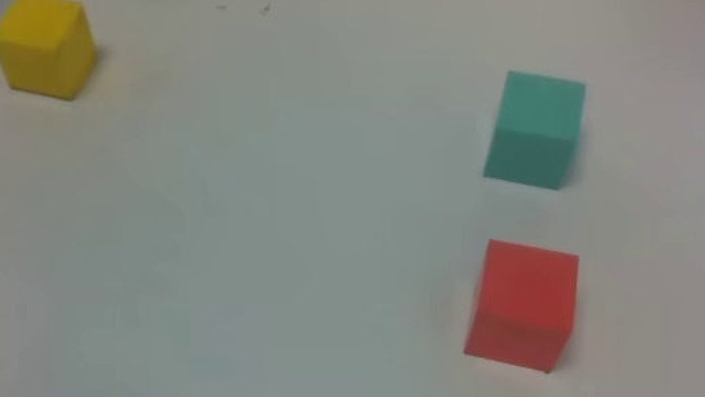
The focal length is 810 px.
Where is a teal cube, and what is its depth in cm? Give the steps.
Pixel: (536, 137)
Edges: (526, 184), (546, 78)
Size in the image = sqrt((546 - 526)**2 + (184 - 78)**2) = 108 px
Actual size ~ 5.5 cm
Distance from the camera = focal length * actual size / size in the image = 810 * 5.5 / 108 = 41.2 cm
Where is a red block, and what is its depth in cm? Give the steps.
Pixel: (527, 296)
Edges: (513, 363), (538, 248)
Size in the image = sqrt((538 - 513)**2 + (363 - 248)**2) = 118 px
Actual size ~ 5.2 cm
Distance from the camera = focal length * actual size / size in the image = 810 * 5.2 / 118 = 35.7 cm
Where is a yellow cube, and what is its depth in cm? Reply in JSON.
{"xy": [41, 39], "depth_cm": 44.7}
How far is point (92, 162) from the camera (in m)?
0.448
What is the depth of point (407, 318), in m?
0.386
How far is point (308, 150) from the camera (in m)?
0.450
